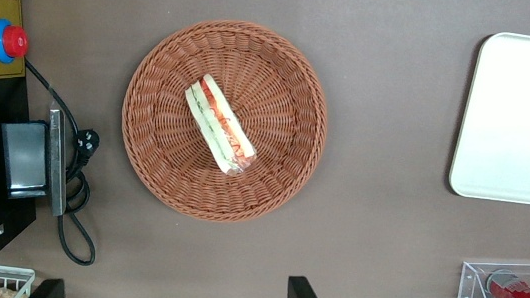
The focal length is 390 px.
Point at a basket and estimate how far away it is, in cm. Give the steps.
Pixel: (270, 85)
Edge pixels: (122, 121), (326, 121)
Span in the image = 326 - 122 = 204 px
Physical span: about 29.1 cm
Depth = focal length * physical span / span in the image = 390 * 29.1 / 204 = 55.6 cm
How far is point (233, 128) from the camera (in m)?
0.512
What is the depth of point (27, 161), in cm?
54.1
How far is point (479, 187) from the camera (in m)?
0.634
